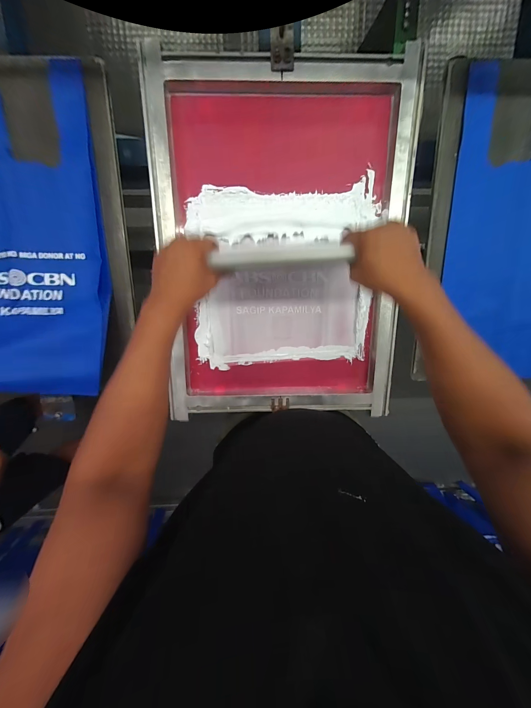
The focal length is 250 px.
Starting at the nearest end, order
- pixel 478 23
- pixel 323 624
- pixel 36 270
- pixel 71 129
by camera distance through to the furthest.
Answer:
pixel 323 624 < pixel 71 129 < pixel 36 270 < pixel 478 23

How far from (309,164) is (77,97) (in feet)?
1.38

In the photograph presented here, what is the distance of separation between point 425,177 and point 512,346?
0.42 m

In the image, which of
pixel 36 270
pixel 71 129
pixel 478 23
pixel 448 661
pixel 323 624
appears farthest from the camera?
pixel 478 23

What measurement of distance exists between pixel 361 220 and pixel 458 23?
1.61 meters

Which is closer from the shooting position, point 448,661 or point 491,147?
point 448,661

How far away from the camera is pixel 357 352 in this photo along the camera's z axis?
0.55 metres

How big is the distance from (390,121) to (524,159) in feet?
0.95

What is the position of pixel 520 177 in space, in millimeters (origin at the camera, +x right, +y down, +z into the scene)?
(505, -350, 486)

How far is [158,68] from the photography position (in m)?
0.41

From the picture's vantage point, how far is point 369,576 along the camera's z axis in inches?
15.77

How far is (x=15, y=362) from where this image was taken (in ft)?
1.39

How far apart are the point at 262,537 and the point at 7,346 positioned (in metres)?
0.57

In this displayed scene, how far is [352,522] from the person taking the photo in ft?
1.44

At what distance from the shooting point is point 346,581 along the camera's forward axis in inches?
15.90

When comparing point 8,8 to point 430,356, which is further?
point 8,8

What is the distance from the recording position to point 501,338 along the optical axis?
55.3 centimetres

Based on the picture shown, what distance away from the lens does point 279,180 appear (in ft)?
1.55

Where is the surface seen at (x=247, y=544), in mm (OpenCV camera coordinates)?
(-31, 334, 432)

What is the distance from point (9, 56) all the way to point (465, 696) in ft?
3.81

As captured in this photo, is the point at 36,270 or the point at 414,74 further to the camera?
the point at 36,270

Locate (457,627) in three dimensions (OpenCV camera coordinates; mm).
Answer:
(255, 363, 326)

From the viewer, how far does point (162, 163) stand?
0.44 meters
